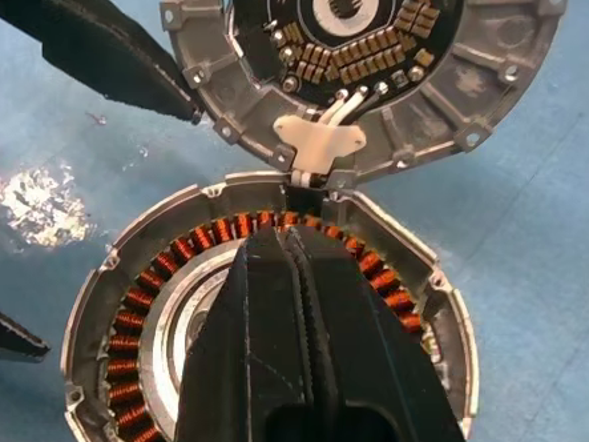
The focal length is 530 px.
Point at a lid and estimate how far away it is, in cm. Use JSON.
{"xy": [359, 13], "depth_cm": 13.3}
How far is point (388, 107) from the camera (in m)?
0.136
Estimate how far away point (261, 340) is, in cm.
6.6
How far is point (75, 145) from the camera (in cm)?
19.7
